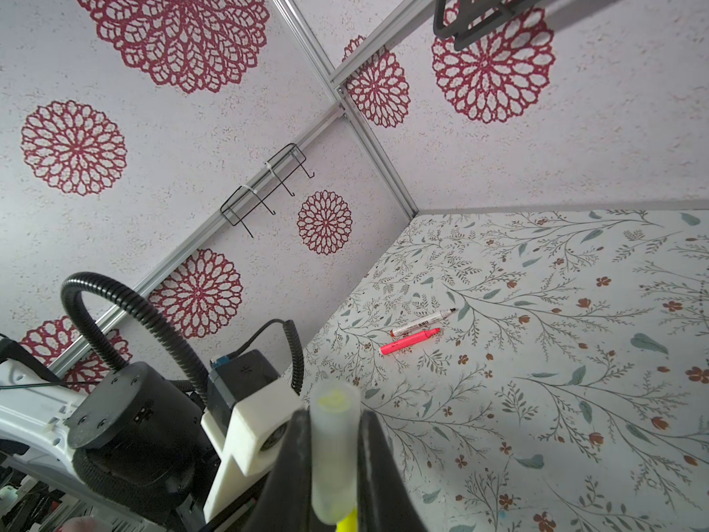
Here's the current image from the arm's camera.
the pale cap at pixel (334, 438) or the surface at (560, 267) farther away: The surface at (560, 267)
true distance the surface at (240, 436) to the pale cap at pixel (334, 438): 8 cm
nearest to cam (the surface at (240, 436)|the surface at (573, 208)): The surface at (240, 436)
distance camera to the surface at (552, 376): 39 cm
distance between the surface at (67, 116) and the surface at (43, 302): 35 cm
